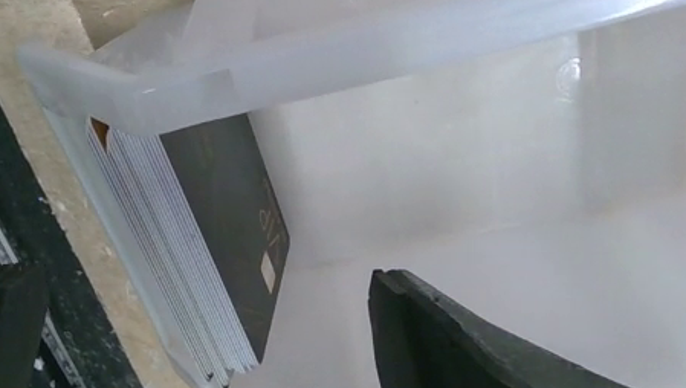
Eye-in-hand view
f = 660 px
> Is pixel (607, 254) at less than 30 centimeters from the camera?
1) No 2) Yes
2)
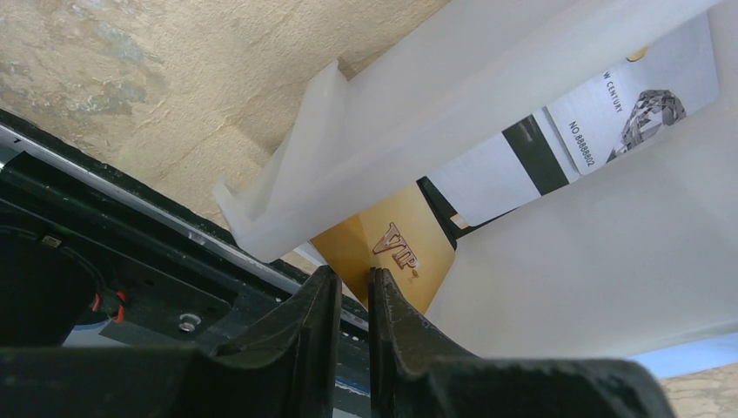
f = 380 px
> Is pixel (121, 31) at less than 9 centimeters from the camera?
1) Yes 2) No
2)
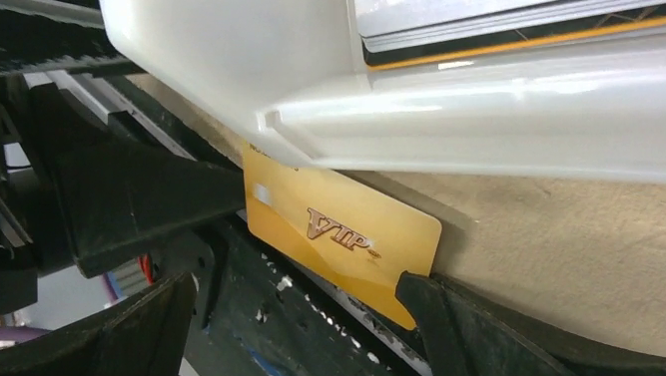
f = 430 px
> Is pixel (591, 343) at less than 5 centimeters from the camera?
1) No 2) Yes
1)
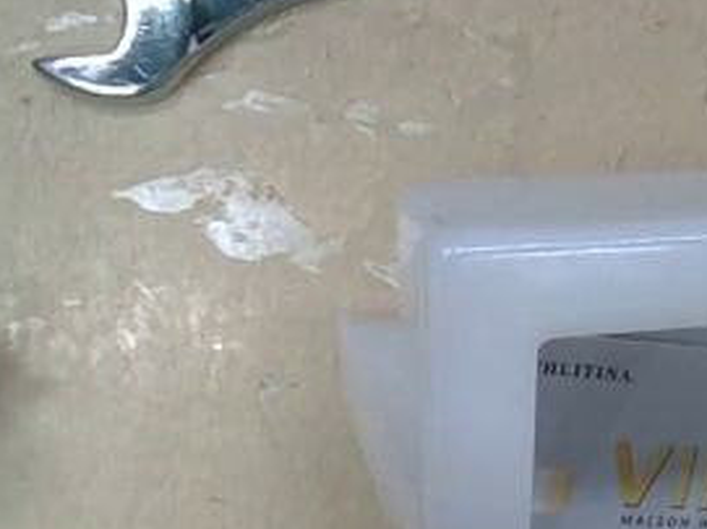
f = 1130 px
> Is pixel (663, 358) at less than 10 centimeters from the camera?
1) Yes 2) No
2)
